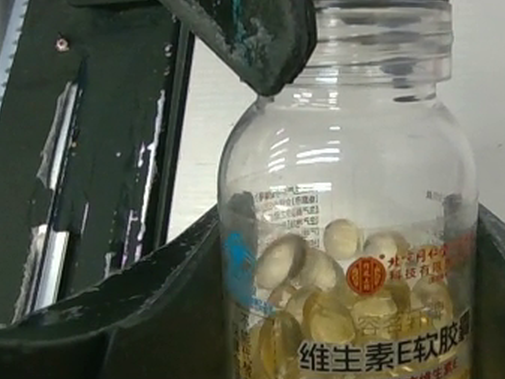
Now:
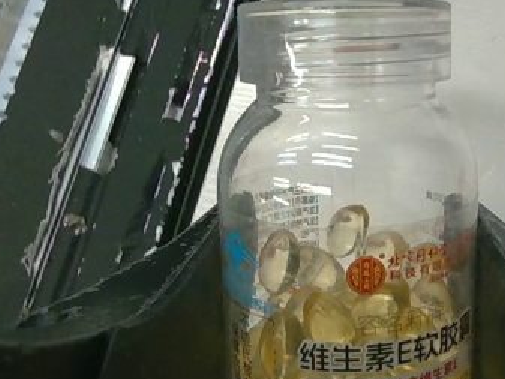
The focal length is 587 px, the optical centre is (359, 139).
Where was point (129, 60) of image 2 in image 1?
[63, 235]
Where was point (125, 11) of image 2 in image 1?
[52, 188]
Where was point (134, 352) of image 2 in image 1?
on the gripper
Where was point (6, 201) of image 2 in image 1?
out of view
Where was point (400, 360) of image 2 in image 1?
moved
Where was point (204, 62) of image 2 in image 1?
[135, 220]
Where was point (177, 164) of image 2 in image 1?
hidden
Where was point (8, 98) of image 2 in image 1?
out of view
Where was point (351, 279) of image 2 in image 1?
moved
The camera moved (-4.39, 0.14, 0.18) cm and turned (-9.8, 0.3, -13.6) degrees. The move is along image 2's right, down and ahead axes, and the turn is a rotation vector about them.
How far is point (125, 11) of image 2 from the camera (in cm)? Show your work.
Match in image 1: (52, 188)
Lens distortion: small
Corrected for the turn = (52, 188) rotated by (9.8, -0.3, 13.6) degrees = (54, 13)
Parallax in x = 54 − 125 = -71 px
Pixels from centre = 54 − 359 = -305 px
Depth = (focal length × move right − pixels from centre × move ahead) / parallax = (587 × (-4.39) − (-305) × 0.18) / (-71) = (-2576.93 − (-54.9)) / (-71) = -2522.03 / (-71) = 35.5 cm
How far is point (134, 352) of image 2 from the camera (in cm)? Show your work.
Match in image 1: it moves with the camera, so can't triangulate
Depth ≈ 6.9 cm
